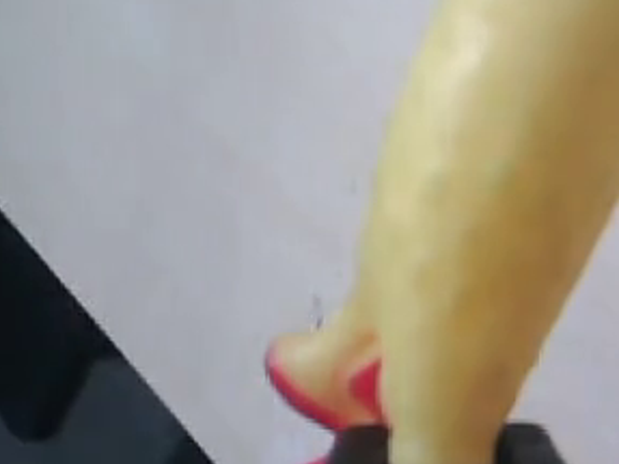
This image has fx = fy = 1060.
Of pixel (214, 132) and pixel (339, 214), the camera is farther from pixel (214, 132).
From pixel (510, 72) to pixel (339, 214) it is 222 mm.
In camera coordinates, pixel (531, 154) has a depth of 87 mm.
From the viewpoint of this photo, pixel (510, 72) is 85 mm away.
